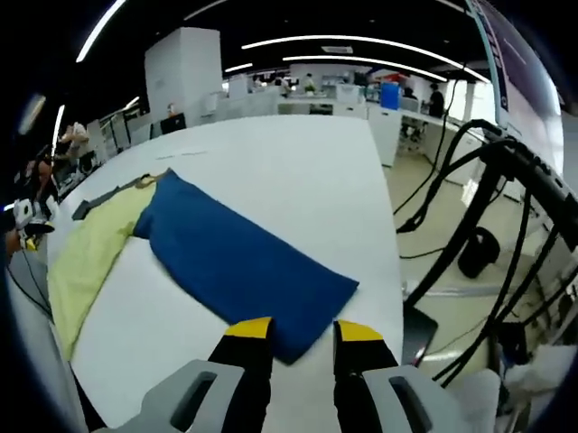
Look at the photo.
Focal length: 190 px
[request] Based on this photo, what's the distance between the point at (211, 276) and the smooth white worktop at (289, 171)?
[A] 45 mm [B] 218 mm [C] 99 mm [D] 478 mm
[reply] [B] 218 mm
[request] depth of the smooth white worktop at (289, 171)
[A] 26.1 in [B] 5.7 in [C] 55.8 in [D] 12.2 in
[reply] [D] 12.2 in
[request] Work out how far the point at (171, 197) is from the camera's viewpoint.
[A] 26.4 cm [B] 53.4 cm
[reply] [A] 26.4 cm
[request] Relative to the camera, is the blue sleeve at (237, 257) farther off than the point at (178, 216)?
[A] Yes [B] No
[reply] [B] No
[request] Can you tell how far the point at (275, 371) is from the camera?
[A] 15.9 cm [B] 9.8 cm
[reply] [B] 9.8 cm
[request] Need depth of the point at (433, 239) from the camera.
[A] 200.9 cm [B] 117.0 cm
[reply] [B] 117.0 cm
